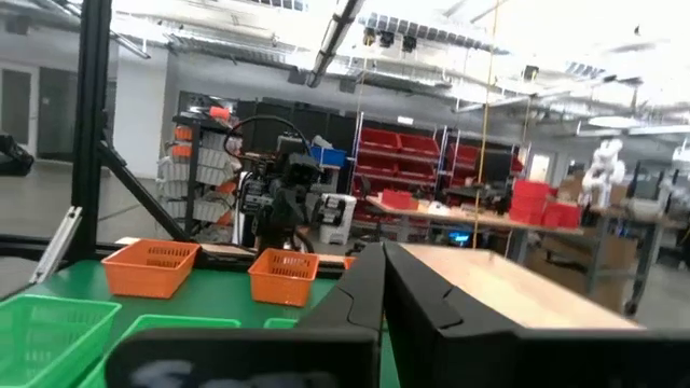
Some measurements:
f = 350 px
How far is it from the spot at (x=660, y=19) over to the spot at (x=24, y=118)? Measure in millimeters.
Close to 6662 millimeters.
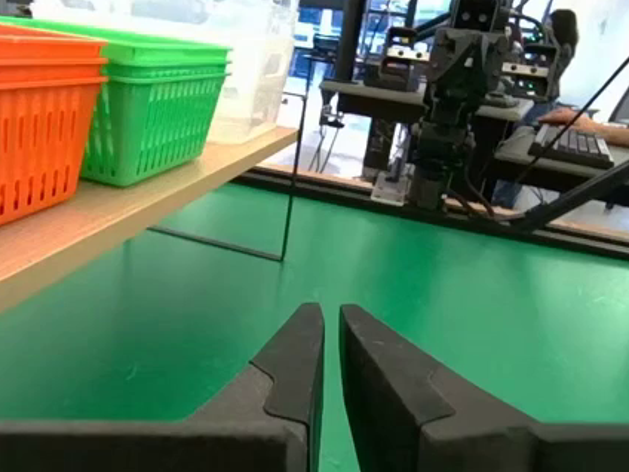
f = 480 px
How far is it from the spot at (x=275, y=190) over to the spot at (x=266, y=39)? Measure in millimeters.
Close to 439 millimeters.
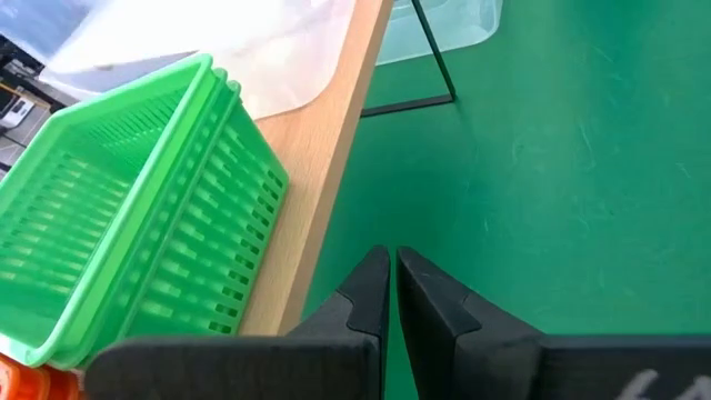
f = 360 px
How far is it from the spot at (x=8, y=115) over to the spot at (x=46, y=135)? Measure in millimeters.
Close to 2986 millimeters.
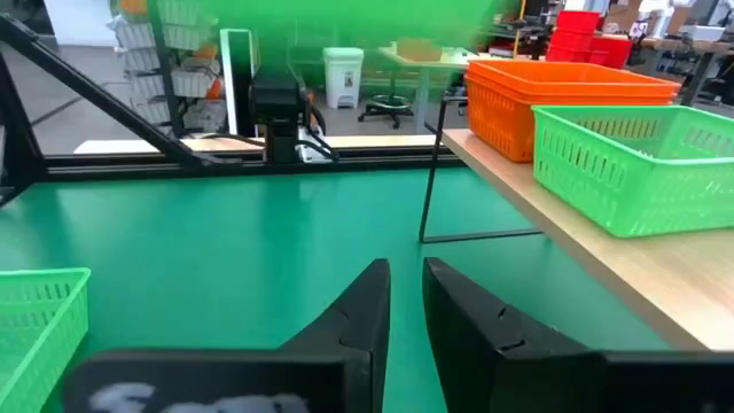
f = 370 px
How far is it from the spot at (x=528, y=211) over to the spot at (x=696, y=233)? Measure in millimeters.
Close to 103 millimeters.
